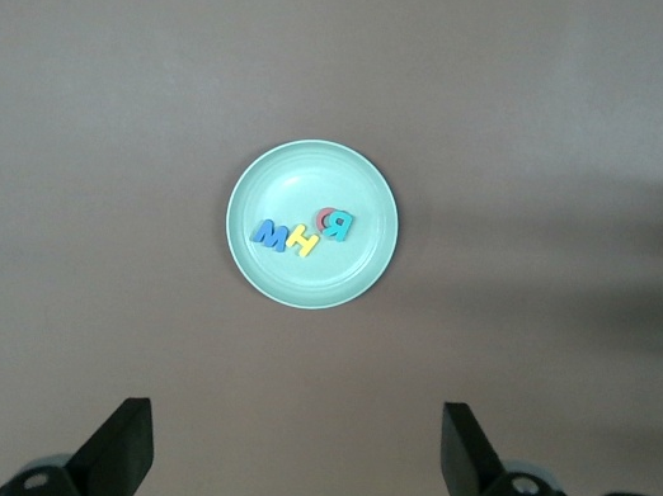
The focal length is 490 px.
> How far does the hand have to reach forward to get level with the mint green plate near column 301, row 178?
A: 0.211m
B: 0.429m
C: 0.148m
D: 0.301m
B: 0.429m
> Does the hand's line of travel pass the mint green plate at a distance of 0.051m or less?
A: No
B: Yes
A: No
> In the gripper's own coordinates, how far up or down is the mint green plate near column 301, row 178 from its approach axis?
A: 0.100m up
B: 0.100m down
A: 0.100m up
